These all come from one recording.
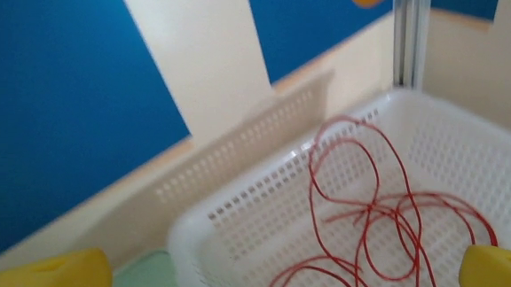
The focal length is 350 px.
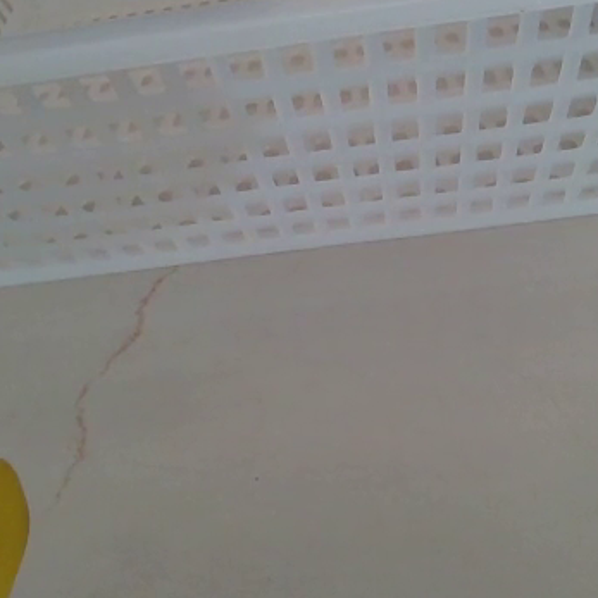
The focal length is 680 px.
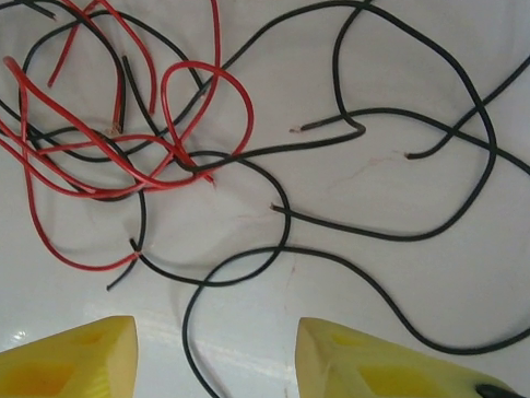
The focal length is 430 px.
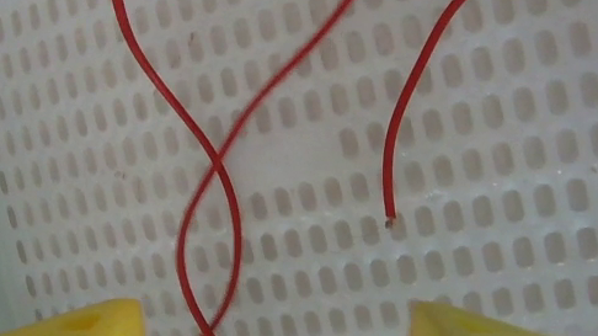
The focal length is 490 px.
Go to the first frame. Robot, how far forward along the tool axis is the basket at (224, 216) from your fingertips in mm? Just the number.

241

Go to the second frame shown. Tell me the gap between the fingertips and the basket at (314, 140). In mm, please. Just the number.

95

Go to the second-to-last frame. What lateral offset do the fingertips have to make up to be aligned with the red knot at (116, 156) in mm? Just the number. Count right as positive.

-59

